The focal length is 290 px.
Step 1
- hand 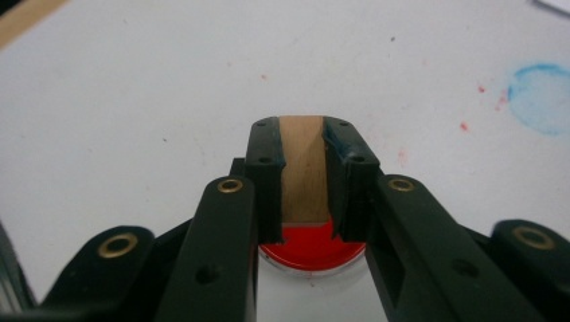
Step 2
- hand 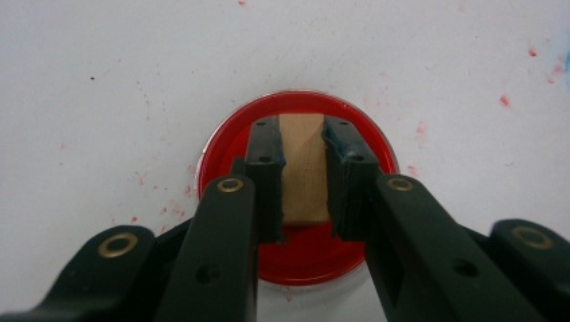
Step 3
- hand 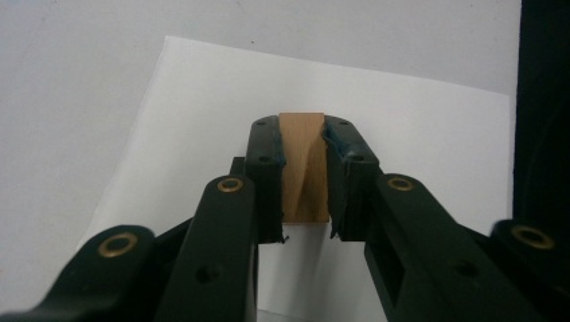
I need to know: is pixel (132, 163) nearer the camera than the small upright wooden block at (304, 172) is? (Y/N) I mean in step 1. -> N
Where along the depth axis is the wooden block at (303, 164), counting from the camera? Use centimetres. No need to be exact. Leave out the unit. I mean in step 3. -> 10
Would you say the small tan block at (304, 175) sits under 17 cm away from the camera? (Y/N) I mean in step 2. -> Y
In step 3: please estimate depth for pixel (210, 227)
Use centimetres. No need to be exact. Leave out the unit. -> 6
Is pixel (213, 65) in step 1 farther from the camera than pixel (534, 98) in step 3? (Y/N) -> Y
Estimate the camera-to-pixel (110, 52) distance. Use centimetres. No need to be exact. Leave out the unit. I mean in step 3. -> 13
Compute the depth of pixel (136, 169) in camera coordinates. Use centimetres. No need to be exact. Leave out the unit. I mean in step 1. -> 20
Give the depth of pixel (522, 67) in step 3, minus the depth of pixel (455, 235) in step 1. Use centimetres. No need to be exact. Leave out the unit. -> 6
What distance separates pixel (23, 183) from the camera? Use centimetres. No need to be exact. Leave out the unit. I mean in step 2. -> 13
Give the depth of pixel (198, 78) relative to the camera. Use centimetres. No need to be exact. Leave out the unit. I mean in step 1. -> 23
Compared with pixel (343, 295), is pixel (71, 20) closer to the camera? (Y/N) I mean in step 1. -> N
